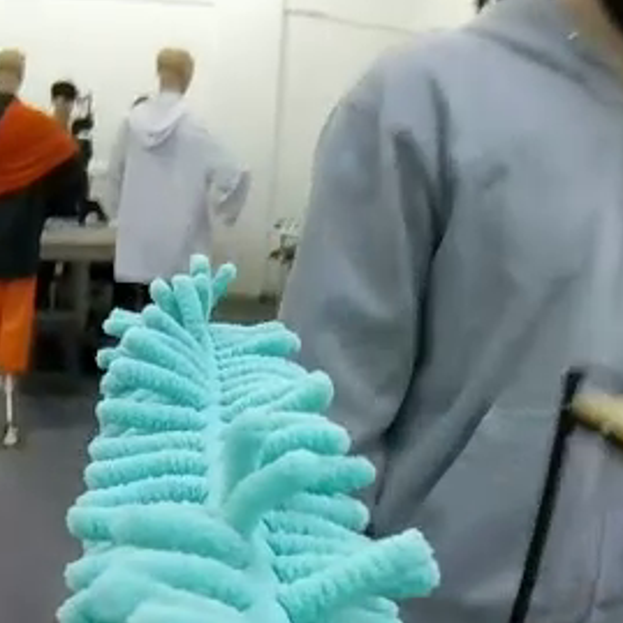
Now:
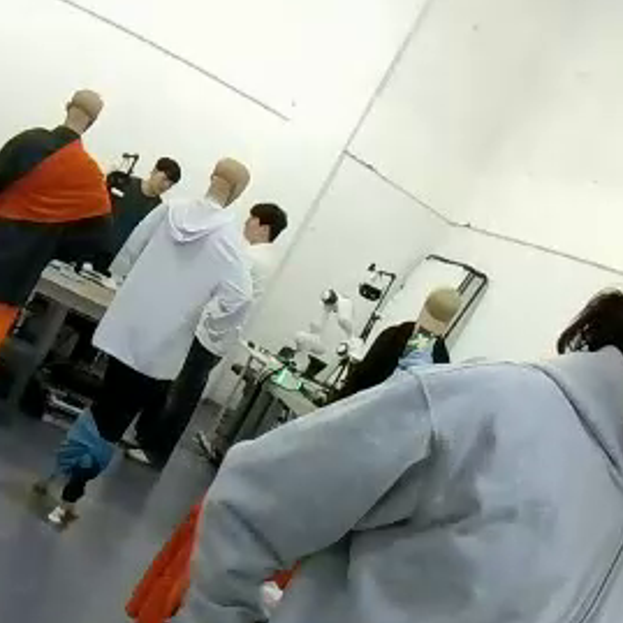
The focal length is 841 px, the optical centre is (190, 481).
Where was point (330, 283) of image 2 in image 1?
hidden
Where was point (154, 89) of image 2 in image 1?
[78, 31]
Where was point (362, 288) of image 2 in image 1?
hidden
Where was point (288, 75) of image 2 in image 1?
out of view
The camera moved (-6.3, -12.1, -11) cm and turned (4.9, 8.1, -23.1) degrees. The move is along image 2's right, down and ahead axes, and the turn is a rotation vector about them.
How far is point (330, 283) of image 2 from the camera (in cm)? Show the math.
Match in image 1: hidden, so can't triangulate
Depth ≈ 683.7 cm
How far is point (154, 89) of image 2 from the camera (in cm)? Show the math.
Match in image 1: (78, 31)
Lens distortion: too large to triangulate
Depth ≈ 614.3 cm
